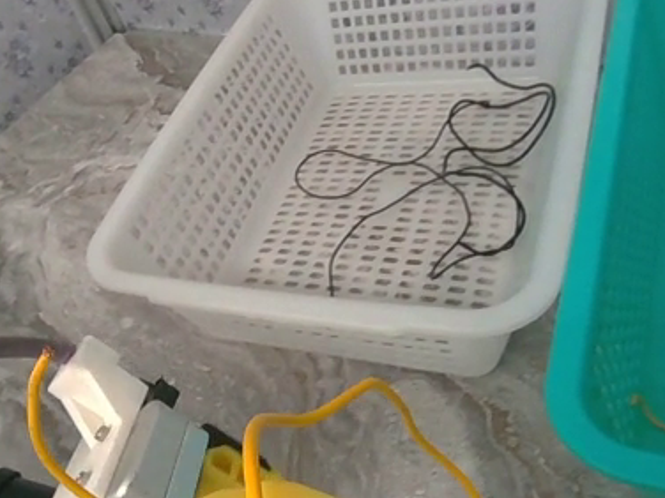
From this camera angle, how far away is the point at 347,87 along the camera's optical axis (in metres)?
0.617

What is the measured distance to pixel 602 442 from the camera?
0.844 feet

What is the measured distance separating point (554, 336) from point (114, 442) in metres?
0.180

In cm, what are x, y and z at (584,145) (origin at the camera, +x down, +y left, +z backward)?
(-5.1, -12.4, -36.1)

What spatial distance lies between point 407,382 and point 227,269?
156mm

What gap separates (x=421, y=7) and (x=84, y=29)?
20.05 inches

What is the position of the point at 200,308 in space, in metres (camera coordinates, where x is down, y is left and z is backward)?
(0.031, 0.068, -0.350)

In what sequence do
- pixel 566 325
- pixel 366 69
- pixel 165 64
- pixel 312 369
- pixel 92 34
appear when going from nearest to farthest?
1. pixel 566 325
2. pixel 312 369
3. pixel 366 69
4. pixel 165 64
5. pixel 92 34

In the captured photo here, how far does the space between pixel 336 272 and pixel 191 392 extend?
0.126 m

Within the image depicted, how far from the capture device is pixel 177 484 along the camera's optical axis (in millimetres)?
205

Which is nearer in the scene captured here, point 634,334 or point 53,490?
point 53,490

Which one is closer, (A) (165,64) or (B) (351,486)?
(B) (351,486)

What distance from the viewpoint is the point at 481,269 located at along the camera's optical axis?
1.481 ft

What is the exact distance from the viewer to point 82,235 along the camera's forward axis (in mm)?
583

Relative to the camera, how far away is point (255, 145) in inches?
21.05

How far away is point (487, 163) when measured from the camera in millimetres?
509

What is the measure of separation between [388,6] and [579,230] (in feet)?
1.038

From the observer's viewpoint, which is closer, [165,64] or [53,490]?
[53,490]

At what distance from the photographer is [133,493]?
0.632 ft

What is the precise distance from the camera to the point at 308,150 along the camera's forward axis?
22.60 inches

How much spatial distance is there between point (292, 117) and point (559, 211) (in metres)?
0.295

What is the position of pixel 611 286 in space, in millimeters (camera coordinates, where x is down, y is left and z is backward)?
(17, -124, -326)

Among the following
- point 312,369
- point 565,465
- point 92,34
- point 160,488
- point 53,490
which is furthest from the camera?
point 92,34
